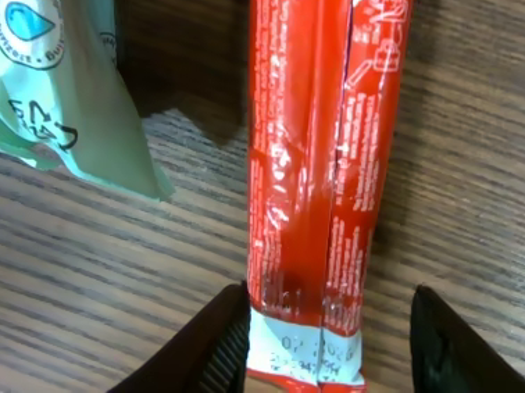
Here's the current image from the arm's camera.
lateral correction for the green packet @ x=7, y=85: left by 48 millimeters
